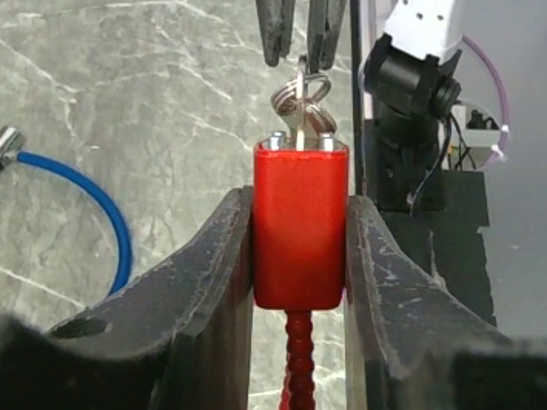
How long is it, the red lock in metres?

About 0.030m

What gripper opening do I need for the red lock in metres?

About 0.017m

